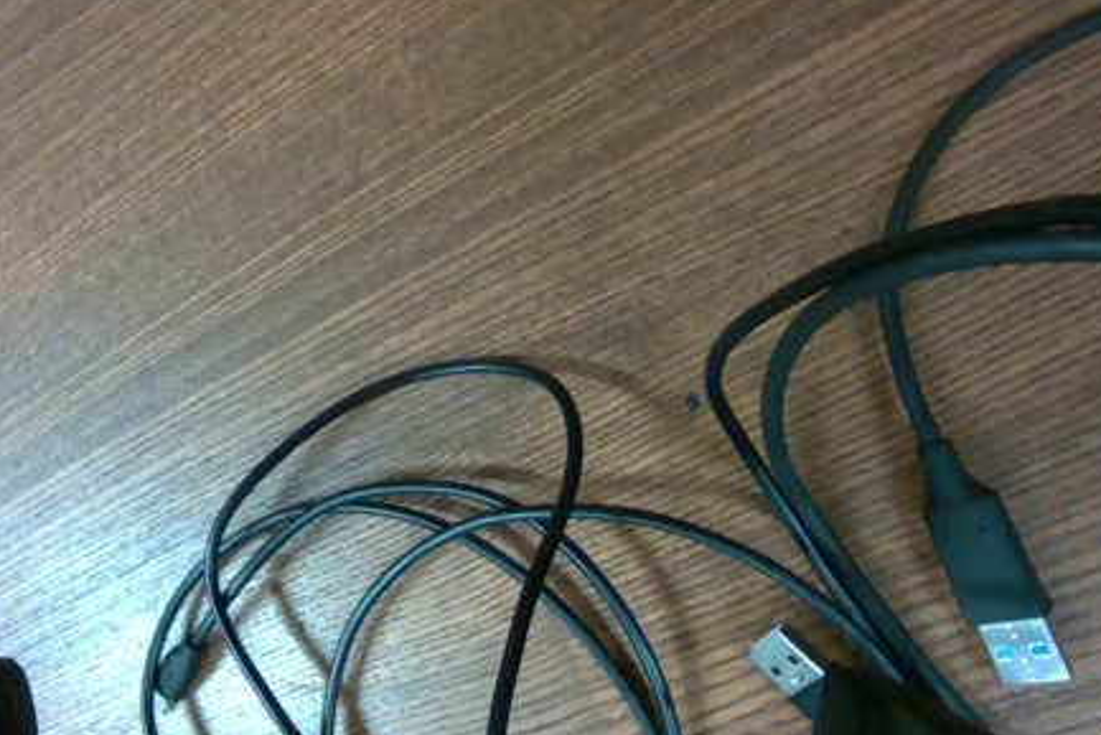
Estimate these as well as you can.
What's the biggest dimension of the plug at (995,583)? 5.0 centimetres
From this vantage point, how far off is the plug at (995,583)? 16.0 centimetres
